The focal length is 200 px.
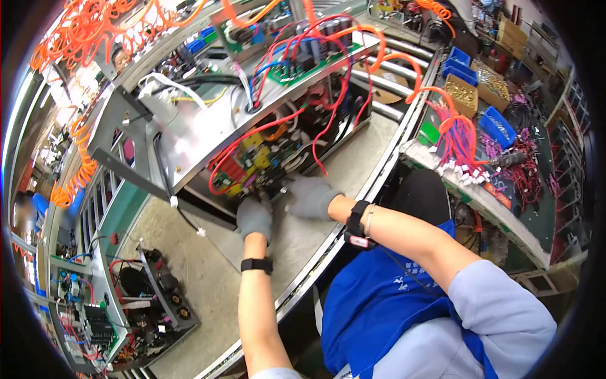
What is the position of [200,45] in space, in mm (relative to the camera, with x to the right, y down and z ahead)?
(-817, -1118, 1143)

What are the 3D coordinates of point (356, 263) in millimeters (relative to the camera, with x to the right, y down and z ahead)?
(156, 227, 490)

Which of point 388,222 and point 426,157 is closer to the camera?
point 388,222

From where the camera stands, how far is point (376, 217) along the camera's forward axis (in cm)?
30.1

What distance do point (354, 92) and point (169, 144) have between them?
488 millimetres

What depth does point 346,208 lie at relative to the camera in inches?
13.76

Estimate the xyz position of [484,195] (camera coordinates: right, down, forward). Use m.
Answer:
(0.514, 0.039, 0.356)

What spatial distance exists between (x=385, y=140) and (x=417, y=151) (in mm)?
99

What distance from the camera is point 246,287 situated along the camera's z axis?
0.30 metres

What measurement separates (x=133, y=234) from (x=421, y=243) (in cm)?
93.5

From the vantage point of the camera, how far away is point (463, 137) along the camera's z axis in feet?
1.36

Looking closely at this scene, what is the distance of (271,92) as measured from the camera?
284 millimetres

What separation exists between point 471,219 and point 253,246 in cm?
88.2

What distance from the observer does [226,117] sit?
12.00 inches

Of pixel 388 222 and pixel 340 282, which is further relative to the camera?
pixel 340 282

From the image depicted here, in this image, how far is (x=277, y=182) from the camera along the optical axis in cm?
46.9

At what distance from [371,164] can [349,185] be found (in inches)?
3.46

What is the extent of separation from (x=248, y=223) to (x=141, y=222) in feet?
1.88

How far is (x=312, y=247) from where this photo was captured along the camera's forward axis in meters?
0.43

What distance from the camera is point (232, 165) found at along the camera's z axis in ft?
1.06
